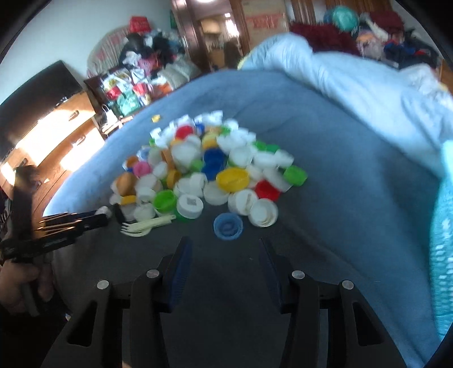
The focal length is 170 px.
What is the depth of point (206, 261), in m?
0.16
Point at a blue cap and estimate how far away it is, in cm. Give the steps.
Location: (228, 226)
Endpoints: (213, 227), (243, 225)
Apparent span = sqrt((243 - 213)^2 + (227 - 225)^2) = 30 px
True span: about 3.1 cm
Distance from the camera = focal length * true span / apparent span = 170 * 3.1 / 30 = 17.6 cm
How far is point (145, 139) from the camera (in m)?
0.42
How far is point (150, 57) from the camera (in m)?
1.19
